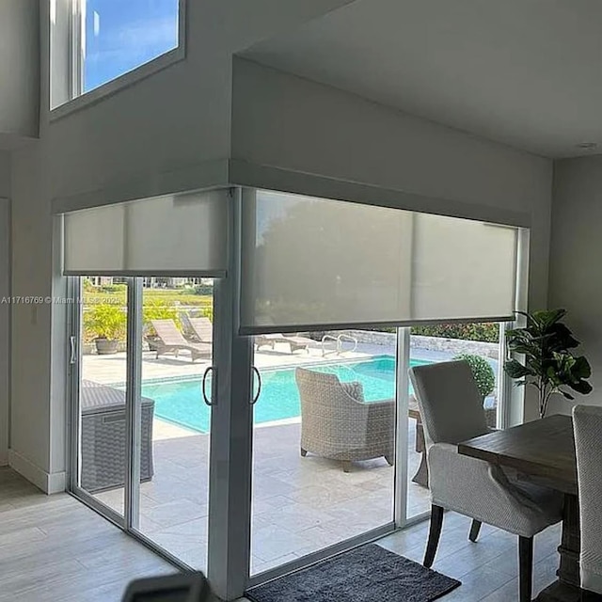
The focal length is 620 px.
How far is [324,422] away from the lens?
131 inches

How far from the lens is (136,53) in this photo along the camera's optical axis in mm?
3463

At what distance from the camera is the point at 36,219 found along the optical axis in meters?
4.37

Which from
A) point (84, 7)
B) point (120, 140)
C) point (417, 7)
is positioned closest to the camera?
point (417, 7)

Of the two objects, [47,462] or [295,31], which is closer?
[295,31]

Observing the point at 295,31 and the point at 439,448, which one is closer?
the point at 295,31

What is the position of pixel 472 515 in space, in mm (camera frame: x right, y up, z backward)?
(825, -1033, -2998)

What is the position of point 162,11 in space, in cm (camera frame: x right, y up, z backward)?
(-72, 150, -323)

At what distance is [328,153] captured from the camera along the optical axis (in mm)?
2963

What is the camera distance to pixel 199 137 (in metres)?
2.78

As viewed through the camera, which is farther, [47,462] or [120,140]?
[47,462]

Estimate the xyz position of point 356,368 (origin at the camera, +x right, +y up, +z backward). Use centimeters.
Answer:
(31, -37, -345)

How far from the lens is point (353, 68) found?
2699 mm

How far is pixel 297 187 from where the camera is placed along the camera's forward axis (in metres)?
2.82

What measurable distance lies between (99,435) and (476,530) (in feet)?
7.66

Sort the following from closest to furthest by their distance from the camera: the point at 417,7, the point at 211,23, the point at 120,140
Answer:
the point at 417,7
the point at 211,23
the point at 120,140

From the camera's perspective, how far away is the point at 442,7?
6.85ft

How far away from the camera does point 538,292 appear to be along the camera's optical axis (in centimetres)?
445

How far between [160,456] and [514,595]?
1895mm

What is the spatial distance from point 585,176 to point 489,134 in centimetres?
100

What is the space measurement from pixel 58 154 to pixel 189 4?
5.44 ft

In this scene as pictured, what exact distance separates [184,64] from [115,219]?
0.97m

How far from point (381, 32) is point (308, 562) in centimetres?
250
